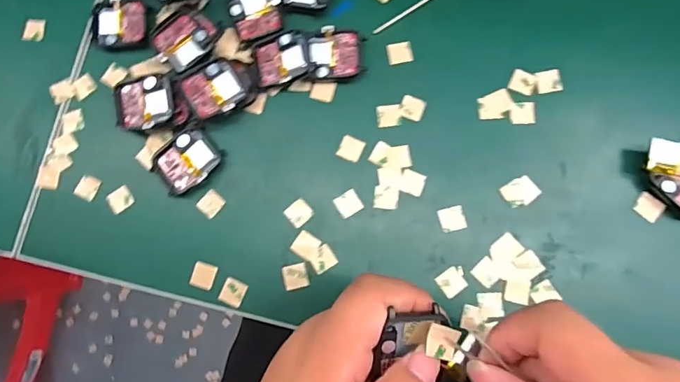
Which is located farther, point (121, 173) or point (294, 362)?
point (121, 173)

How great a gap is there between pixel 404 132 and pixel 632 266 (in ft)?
0.551

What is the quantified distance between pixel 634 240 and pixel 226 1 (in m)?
0.325

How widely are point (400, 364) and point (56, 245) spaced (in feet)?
0.832

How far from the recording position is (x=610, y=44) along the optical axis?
34.2cm

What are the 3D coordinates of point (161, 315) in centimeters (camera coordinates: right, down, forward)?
(-39.0, 26.7, 100.8)

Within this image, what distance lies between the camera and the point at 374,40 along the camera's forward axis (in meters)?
0.337

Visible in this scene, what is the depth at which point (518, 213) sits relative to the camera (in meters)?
0.326

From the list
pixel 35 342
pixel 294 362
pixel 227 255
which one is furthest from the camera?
pixel 35 342

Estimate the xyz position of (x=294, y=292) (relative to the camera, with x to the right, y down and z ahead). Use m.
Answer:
(-0.032, 0.068, 0.319)

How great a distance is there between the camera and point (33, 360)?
882 mm

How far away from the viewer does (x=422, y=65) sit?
0.336 meters

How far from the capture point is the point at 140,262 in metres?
0.324

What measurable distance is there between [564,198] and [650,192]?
0.183 feet

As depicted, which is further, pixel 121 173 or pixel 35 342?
pixel 35 342

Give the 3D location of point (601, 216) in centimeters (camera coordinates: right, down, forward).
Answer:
(17.0, 1.5, 32.5)

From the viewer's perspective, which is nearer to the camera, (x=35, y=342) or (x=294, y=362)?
(x=294, y=362)

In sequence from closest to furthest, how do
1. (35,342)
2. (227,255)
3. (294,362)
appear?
(294,362)
(227,255)
(35,342)

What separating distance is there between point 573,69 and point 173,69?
0.284 meters

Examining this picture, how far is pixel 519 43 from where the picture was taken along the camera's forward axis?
34.0 centimetres

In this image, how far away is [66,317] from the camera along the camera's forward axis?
0.992 m

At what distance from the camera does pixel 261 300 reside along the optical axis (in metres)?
0.319

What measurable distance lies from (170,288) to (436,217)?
0.189 meters
